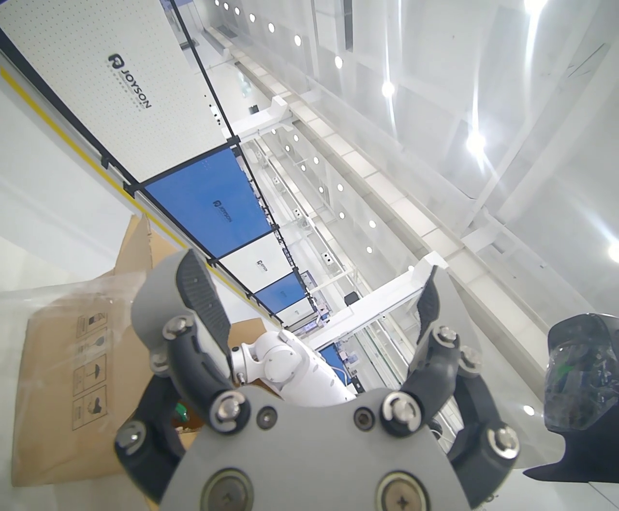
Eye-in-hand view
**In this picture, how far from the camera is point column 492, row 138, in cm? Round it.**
The camera is 378 cm from point column 492, row 138.

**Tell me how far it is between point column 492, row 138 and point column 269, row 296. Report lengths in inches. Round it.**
roughly 197 in

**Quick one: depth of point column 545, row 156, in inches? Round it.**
About 127 in from the camera.

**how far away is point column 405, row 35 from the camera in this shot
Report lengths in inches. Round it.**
About 159 in.

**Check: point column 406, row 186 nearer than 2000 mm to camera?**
no

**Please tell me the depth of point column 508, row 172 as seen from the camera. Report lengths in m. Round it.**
Roughly 3.84 m.

